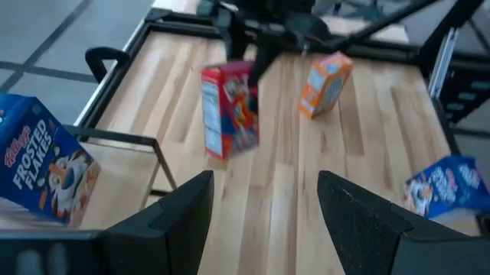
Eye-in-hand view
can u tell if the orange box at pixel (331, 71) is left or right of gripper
For the orange box at pixel (331, 71), it's right.
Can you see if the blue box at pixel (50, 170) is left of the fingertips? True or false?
True
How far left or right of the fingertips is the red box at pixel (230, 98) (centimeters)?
3.1 centimeters left to line up with the red box at pixel (230, 98).
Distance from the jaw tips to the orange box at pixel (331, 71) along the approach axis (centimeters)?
About 36.1 centimeters along the axis.
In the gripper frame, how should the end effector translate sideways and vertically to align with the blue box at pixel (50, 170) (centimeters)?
The alignment correction needed for the blue box at pixel (50, 170) in the gripper's own frame is 17.8 centimeters left and 4.1 centimeters down.
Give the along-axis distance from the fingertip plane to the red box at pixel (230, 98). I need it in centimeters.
Estimated 21.8 centimeters.
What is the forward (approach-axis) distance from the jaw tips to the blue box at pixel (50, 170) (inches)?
3.6 inches in the pointing direction.
